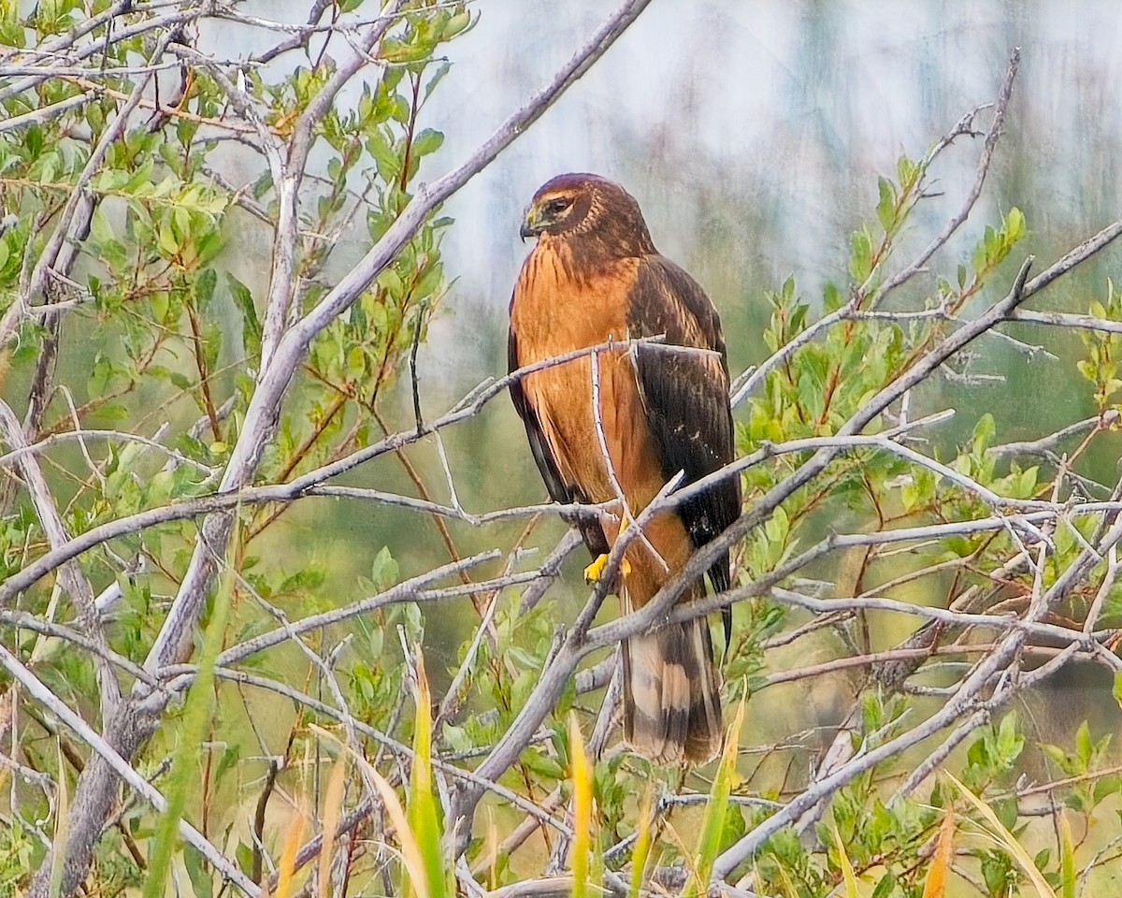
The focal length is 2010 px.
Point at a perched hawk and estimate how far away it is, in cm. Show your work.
Pixel: (635, 430)
Edge pixels: (577, 174), (694, 762)
Size in pixels = √((694 - 577)² + (762 - 174)²) = 600 px
True size ≈ 49.0 cm
Distance from the camera = focal length · true size / size in pixels = 2010 · 49.0 / 600 = 164.2 cm
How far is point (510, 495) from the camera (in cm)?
185.5
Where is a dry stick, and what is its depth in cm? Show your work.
Pixel: (709, 555)
Edge pixels: (453, 806), (1068, 253)
Size in pixels = √((1068 - 453)² + (806 - 253)²) = 827 px
True size ≈ 58.4 cm
Distance from the camera = focal length · true size / size in pixels = 2010 · 58.4 / 827 = 141.9 cm
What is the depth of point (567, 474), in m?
1.69
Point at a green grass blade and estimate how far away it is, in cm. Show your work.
Pixel: (716, 810)
Edge pixels: (696, 896), (742, 698)
Size in pixels = √((742 - 696)² + (896 - 698)²) = 203 px
True size ≈ 11.8 cm
Distance from the camera = focal length · true size / size in pixels = 2010 · 11.8 / 203 = 116.8 cm
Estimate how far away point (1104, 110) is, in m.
1.88
